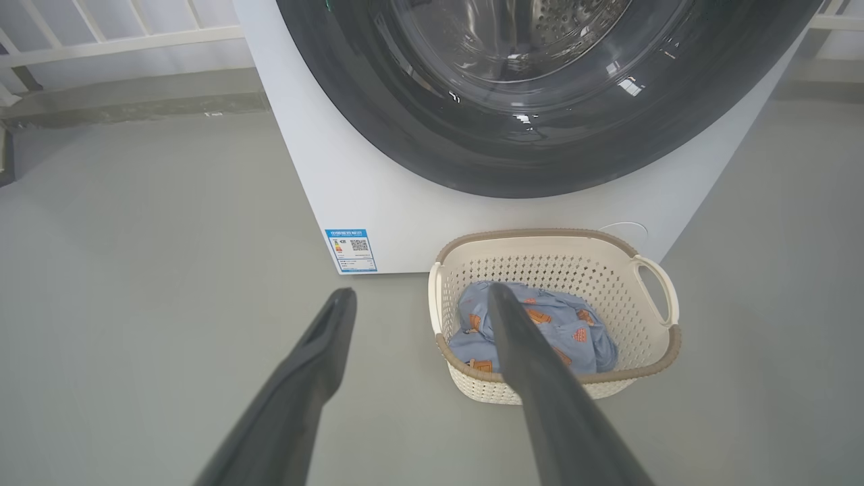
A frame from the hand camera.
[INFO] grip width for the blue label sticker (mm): 62
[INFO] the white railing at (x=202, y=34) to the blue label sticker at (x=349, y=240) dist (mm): 970
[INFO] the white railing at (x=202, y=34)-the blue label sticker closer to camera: blue label sticker
